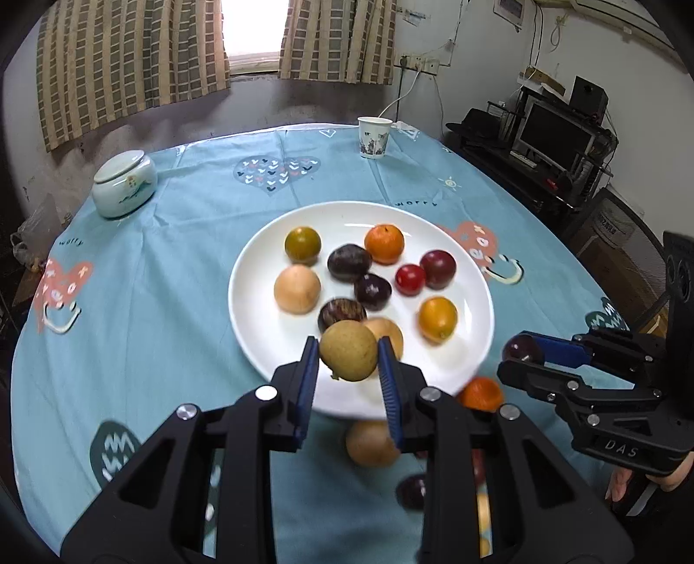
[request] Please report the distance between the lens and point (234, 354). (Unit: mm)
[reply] approximately 212 millimeters
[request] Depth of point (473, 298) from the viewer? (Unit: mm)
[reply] approximately 258 millimeters
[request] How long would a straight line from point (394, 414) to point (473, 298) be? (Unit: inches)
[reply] approximately 8.5 inches
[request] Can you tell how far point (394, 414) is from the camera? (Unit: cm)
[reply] approximately 7.9 centimeters
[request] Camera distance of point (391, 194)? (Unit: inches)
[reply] approximately 16.7 inches
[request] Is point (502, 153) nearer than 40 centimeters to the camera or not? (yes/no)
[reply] no
